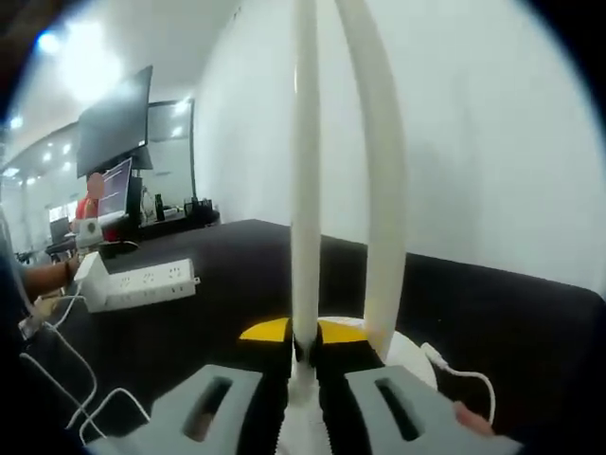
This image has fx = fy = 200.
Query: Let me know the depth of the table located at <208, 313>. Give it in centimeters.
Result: about 20.2 cm
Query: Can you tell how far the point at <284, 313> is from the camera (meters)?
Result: about 0.205 m
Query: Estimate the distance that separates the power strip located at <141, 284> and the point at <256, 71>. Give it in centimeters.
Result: about 90.5 cm
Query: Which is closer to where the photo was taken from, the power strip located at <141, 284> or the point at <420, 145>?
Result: the power strip located at <141, 284>
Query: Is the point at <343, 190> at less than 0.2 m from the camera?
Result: nope
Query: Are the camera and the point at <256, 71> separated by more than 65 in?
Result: nope
